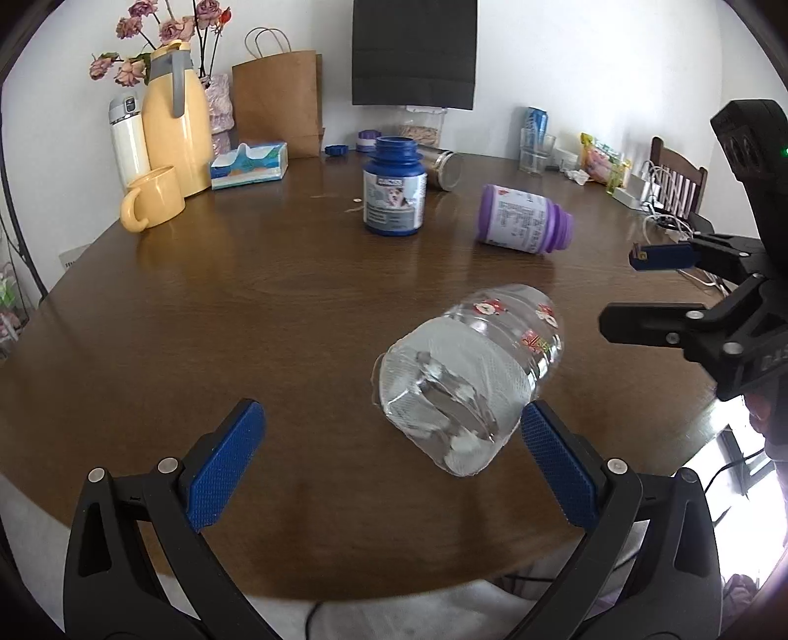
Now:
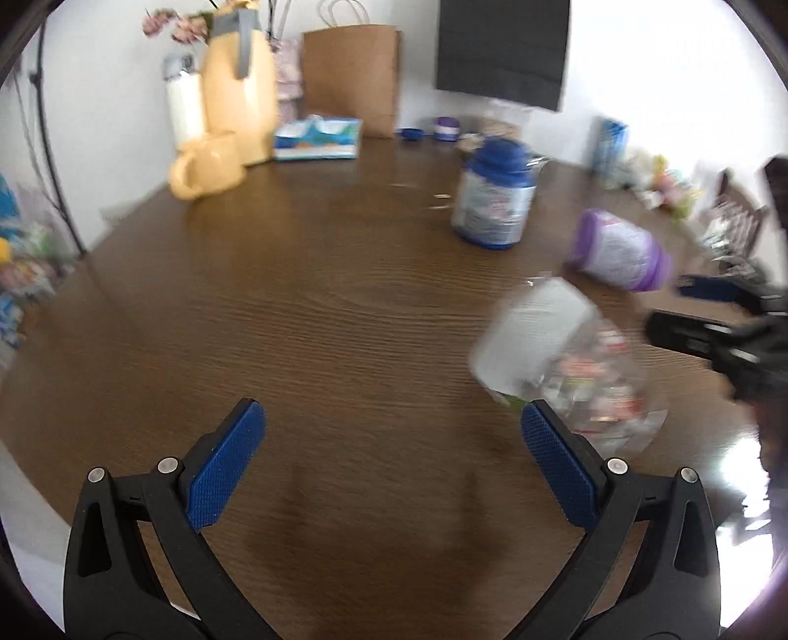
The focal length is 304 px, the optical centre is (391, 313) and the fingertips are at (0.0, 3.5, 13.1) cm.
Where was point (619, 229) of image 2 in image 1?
[512, 197]
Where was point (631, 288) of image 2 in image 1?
[536, 249]
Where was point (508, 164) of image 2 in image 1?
[399, 158]
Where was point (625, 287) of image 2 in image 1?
[530, 249]
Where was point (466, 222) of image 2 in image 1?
[368, 216]
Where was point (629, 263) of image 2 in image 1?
[525, 225]
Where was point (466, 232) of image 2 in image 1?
[372, 224]
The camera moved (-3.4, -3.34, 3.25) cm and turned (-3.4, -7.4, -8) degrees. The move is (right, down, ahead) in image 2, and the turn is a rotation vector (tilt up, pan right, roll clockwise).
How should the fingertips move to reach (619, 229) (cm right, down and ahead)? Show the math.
In image 1: (512, 197)
Lens distortion: too large to triangulate
Depth ≈ 20.6 cm
Right of the camera ≈ 20.2 cm
Down from the camera ≈ -7.4 cm
From the fingertips = (right, down, depth) − fingertips = (20.2, -7.4, 20.6) − (0.0, 3.5, 13.1) = (20.2, -10.9, 7.5) cm
Between the fingers? no
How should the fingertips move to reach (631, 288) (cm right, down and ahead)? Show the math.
In image 1: (536, 249)
Lens distortion: significant, but it mostly cancels in the depth
Without the rotation = (536, 249) rotated by (3.4, 7.4, 8) degrees = (600, 250)
Shift in y = 250 − 288 = -38 px
Pixels from centre = 250 − 313 = -63 px
Depth = (focal length × move down − pixels from centre × move ahead) / shift = (304 × (-3.34) − (-63) × 3.25) / (-38) = (-1015.36 − (-204.75)) / (-38) = -810.61 / (-38) = 21.3 cm
Right of the camera ≈ 22.0 cm
Down from the camera ≈ -2.3 cm
From the fingertips = (right, down, depth) − fingertips = (22.0, -2.3, 21.3) − (0.0, 3.5, 13.1) = (22.0, -5.8, 8.2) cm
Between the fingers? no
